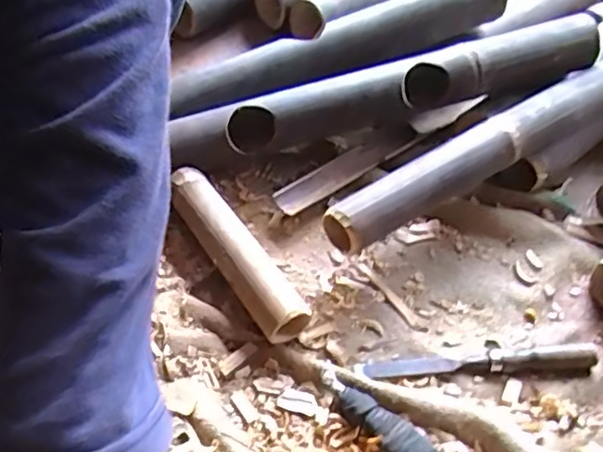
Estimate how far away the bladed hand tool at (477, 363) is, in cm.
59.8
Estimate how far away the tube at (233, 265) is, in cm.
65.0
